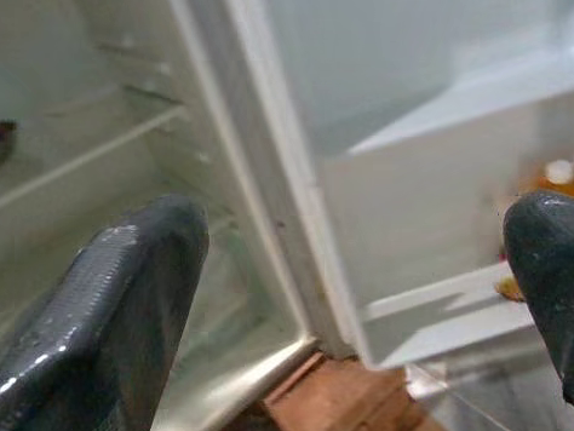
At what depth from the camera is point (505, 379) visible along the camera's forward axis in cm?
88.6

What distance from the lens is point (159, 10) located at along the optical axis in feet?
1.70

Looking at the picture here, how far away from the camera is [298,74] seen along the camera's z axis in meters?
0.46

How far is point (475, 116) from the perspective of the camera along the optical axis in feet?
1.56

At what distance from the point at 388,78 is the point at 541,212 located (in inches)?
17.17

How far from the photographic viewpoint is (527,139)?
557mm

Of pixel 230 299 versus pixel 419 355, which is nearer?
pixel 419 355

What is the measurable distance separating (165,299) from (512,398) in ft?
3.07

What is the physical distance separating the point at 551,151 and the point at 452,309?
24.5 cm

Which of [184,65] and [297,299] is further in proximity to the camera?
[297,299]

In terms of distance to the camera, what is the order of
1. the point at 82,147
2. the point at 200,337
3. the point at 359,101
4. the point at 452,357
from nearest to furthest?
the point at 359,101 < the point at 82,147 < the point at 200,337 < the point at 452,357

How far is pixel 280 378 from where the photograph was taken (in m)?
0.79

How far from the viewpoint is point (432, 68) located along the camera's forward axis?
0.50 meters

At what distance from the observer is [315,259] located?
621mm

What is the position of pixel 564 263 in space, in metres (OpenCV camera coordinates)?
(0.044, 0.008, 0.076)

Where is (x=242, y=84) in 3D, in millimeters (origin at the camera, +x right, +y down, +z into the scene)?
(-45, -133, 501)

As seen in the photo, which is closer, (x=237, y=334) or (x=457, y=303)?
(x=457, y=303)

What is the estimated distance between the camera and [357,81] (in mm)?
488

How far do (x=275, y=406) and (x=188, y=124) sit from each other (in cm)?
44.6

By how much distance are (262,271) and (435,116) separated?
15.38 inches

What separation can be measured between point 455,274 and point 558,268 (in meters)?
0.60

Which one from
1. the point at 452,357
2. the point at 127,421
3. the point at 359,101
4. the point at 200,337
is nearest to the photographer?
the point at 127,421

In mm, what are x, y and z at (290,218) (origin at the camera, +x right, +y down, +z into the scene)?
(4, 3, 597)
